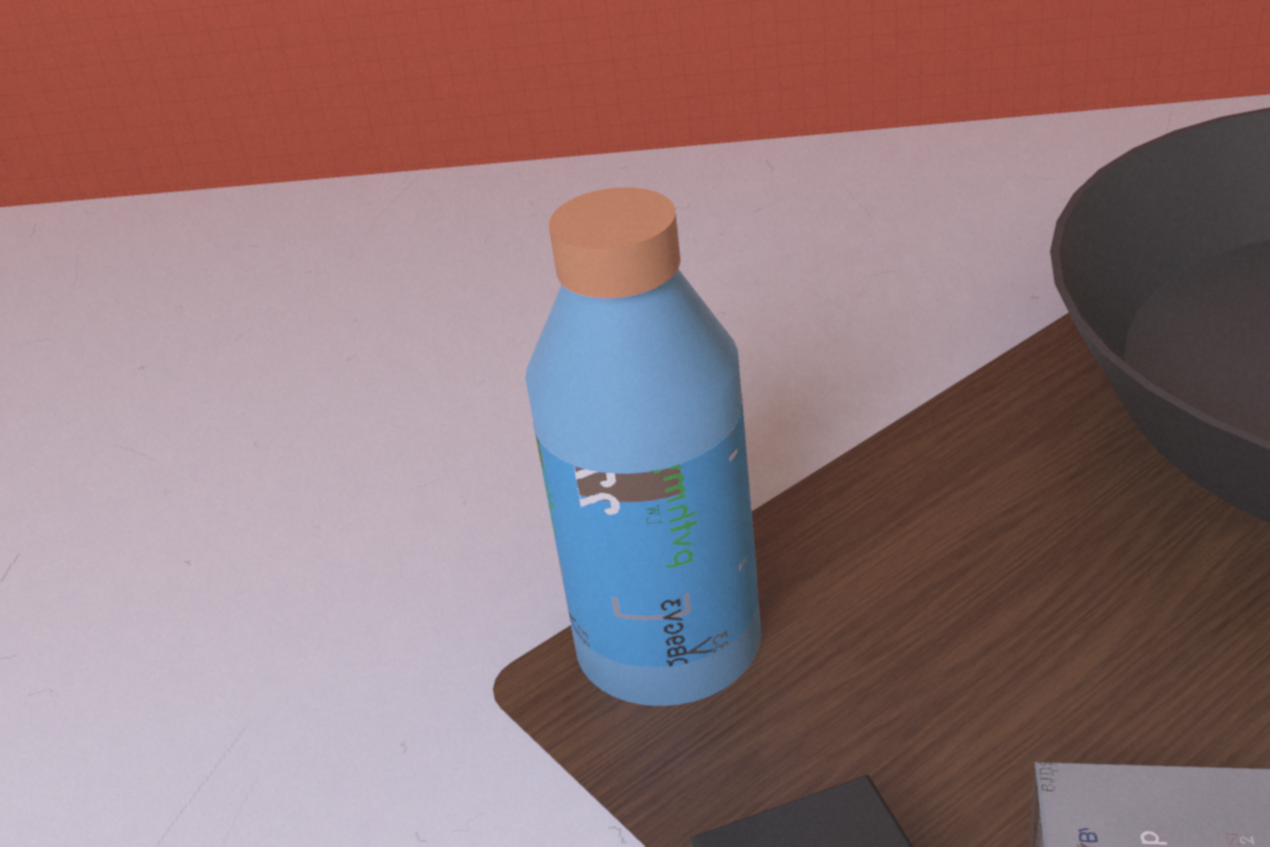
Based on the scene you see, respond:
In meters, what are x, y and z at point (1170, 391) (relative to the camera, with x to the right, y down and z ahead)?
(0.177, -0.011, 0.483)

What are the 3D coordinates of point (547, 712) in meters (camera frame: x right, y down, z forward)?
(-0.024, 0.080, 0.403)

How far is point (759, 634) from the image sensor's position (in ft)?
1.36

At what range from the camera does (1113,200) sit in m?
0.52

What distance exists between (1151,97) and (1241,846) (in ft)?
2.13

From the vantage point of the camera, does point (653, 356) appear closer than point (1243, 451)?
Yes

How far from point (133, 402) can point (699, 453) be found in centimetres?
28.9

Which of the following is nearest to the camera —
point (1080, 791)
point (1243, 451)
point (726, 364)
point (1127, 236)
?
point (1080, 791)

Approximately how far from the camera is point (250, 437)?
1.732 ft

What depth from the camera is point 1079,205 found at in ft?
1.67

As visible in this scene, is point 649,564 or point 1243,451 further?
point 1243,451

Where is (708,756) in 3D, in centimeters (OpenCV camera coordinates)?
(1.9, 8.8, 38.4)

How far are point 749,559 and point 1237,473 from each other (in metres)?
0.14

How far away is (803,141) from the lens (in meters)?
0.67

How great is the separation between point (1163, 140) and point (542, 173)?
27.6cm

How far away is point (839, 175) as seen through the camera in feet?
2.11

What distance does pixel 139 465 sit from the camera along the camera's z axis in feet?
1.71

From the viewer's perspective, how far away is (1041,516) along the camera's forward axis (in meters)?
0.45

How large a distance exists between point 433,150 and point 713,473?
585 mm

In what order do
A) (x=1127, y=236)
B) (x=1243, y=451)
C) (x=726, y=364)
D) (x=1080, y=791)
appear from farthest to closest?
(x=1127, y=236) → (x=1243, y=451) → (x=726, y=364) → (x=1080, y=791)

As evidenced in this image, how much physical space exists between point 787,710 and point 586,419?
0.11 m

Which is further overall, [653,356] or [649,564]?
[649,564]

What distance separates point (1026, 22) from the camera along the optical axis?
841mm
